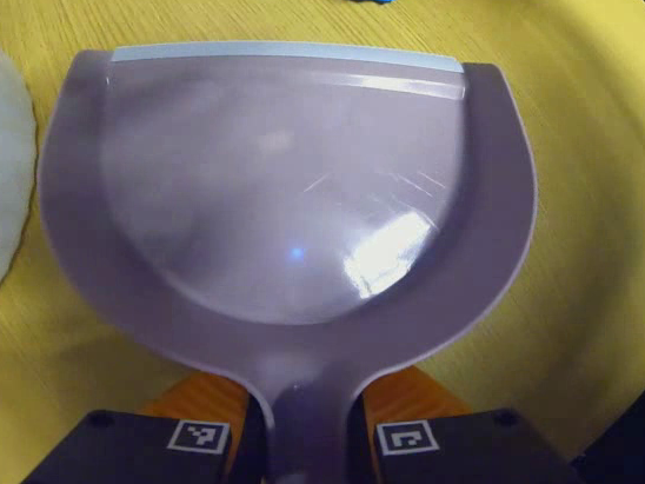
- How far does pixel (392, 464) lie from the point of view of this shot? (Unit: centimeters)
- about 6.8 cm
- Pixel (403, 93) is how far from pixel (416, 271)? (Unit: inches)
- about 3.6 in
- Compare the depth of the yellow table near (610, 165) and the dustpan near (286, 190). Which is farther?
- the yellow table
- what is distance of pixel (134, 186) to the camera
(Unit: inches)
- about 5.7 in
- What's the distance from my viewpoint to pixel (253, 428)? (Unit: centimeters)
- about 9.2 cm
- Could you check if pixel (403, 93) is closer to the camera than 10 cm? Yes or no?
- no
